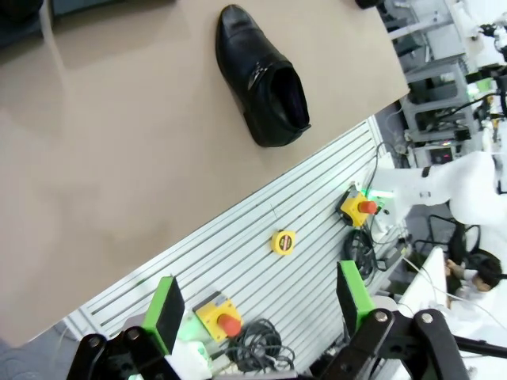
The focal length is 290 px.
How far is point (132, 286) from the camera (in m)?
0.519
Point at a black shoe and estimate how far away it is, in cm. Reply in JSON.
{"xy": [264, 81], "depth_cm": 41.5}
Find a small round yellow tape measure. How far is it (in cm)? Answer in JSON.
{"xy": [283, 239], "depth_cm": 69.4}
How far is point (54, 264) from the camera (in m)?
0.325
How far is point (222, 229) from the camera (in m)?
0.626
